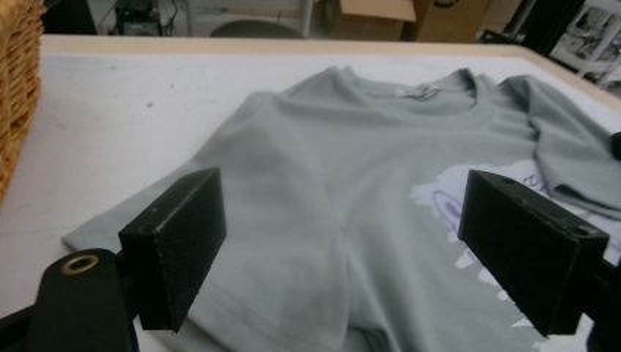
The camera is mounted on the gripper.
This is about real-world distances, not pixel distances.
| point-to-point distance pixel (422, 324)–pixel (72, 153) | 8.9in. |
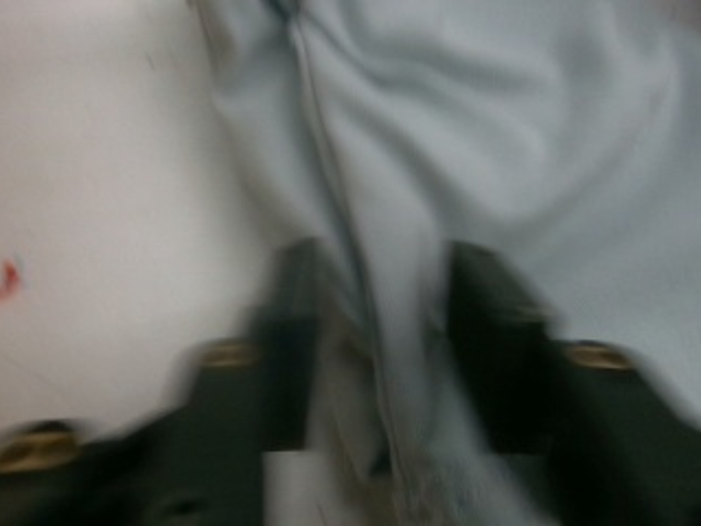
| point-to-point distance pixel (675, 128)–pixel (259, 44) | 6.1in. |
